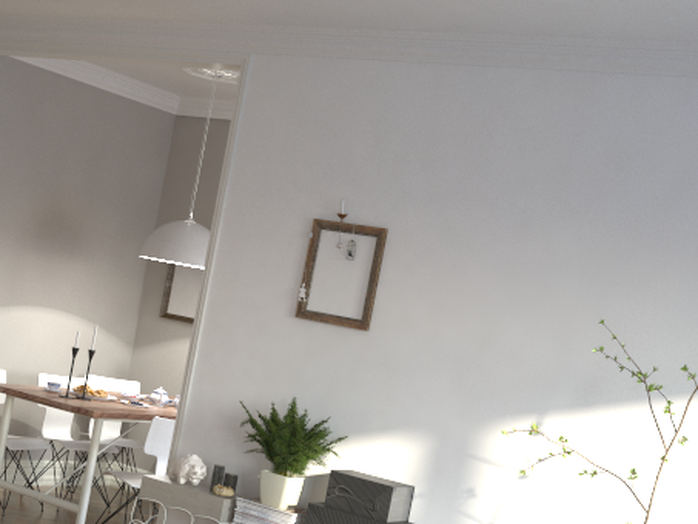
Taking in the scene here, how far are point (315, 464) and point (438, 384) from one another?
719 millimetres

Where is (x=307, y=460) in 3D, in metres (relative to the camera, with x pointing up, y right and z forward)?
(-0.89, -0.19, 6.12)

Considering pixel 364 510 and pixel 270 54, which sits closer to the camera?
pixel 364 510

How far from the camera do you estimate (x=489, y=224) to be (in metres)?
5.98

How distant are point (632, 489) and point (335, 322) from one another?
5.07ft

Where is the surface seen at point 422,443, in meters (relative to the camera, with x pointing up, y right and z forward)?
(-0.79, 0.32, 5.99)

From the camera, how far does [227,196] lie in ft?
22.0

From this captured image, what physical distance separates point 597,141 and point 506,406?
1156 millimetres

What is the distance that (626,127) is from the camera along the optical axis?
5722mm

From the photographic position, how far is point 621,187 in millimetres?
5700

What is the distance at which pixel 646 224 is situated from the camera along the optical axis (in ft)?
18.5

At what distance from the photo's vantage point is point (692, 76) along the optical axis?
560 cm

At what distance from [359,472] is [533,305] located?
1.08 meters

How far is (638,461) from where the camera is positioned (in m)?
5.51

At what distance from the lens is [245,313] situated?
656 cm

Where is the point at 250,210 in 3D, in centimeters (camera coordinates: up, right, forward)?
(25, -48, 662)

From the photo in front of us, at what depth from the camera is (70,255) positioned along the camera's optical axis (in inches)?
352

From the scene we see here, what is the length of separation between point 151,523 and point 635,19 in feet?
13.1

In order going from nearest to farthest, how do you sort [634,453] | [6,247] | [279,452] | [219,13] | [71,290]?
[634,453] → [279,452] → [219,13] → [6,247] → [71,290]

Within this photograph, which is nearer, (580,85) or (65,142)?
(580,85)

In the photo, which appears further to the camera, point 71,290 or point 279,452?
point 71,290

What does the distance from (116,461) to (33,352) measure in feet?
4.02

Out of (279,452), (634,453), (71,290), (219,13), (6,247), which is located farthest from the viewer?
(71,290)
